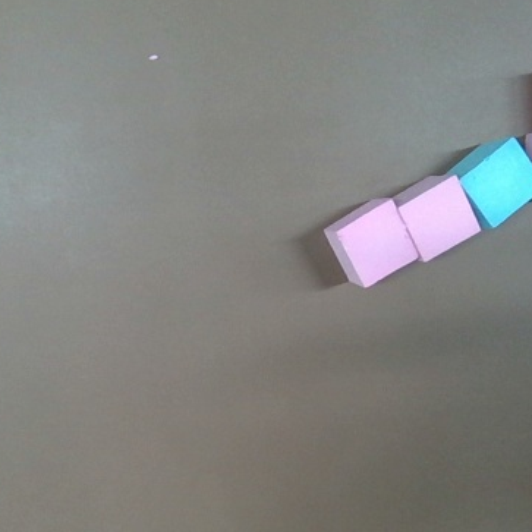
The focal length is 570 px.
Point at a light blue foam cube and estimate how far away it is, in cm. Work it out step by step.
Location: (500, 179)
Edge pixels: (469, 199), (529, 158)
Size in the image = sqrt((529 - 469)^2 + (199 - 158)^2) = 73 px
Real size: about 6.4 cm
Distance = focal length * real size / size in the image = 570 * 6.4 / 73 = 50.0 cm
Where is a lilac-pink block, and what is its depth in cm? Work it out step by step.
Location: (434, 208)
Edge pixels: (408, 228), (467, 200)
Size in the image = sqrt((467 - 408)^2 + (228 - 200)^2) = 65 px
Real size: about 6.1 cm
Distance = focal length * real size / size in the image = 570 * 6.1 / 65 = 53.5 cm
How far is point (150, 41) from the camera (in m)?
0.55
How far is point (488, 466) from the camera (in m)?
0.66
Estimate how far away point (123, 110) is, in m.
0.57
